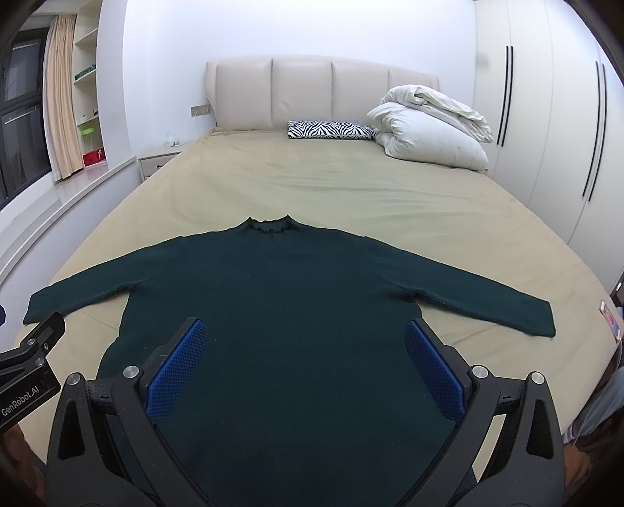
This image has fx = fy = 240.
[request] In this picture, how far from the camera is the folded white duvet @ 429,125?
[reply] Roughly 118.3 centimetres.
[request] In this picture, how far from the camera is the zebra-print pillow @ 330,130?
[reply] Roughly 166.0 centimetres.
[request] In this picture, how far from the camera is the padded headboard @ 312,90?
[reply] Roughly 169.0 centimetres.
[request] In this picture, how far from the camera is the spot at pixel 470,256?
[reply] Roughly 55.1 centimetres.
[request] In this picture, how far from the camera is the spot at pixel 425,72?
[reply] Roughly 159.2 centimetres.
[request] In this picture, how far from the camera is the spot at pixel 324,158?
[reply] Roughly 117.2 centimetres.
